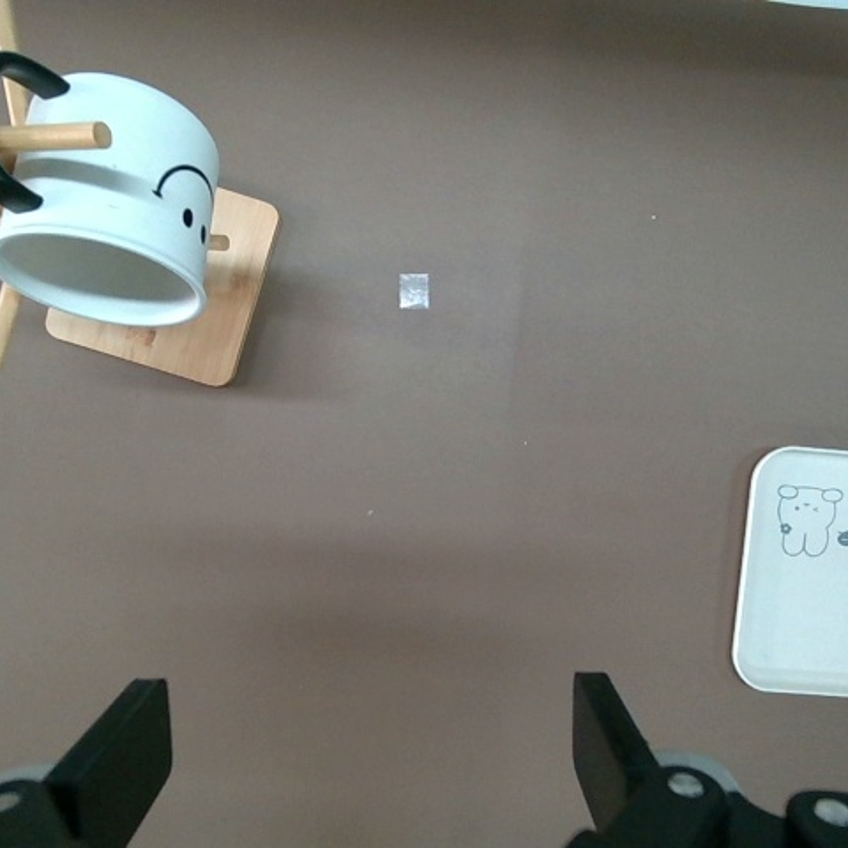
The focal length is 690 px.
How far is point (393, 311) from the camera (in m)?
0.587
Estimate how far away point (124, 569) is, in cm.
59.0
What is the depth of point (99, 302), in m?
0.362
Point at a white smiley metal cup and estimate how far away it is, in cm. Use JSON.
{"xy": [101, 239], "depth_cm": 28.3}
